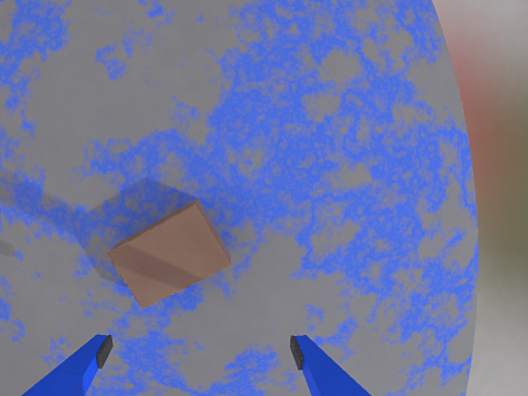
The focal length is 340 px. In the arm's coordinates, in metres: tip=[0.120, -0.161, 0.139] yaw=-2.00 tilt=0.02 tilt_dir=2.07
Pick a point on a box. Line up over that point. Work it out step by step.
Box: at (170, 254)
Going straight down, the gripper lands at: (204, 300)
Error right in the image: about -0.017 m
Error up in the image: about 0.040 m
Image right, in the arm's axes = (cos(yaw), sin(yaw)) = (cos(-2.00), sin(-2.00)) = (-0.416, -0.909)
Image up, in the arm's axes = (-sin(yaw), cos(yaw)) = (0.909, -0.416)
Move = error right * image right + error up * image up = -0.017 * (-0.416, -0.909) + 0.040 * (0.909, -0.416) = (0.043, -0.001) m
New position = tip + move = (0.120, -0.161) + (0.043, -0.001) = (0.163, -0.162) m
Distance to move = sqrt(0.043^2 + (-0.001)^2) = 0.043 m
Already lined up (within 0.02 m)? 0.043 >= 0.02, so no
